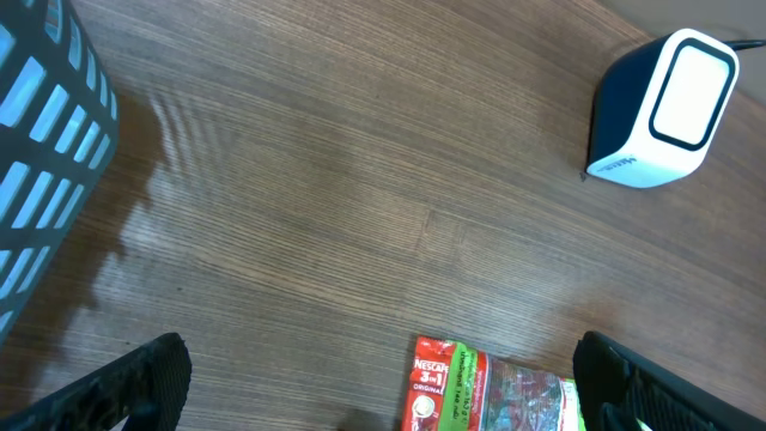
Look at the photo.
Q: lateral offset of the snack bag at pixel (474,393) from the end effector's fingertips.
right: 7.6 centimetres
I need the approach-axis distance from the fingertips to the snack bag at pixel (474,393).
15.7 centimetres
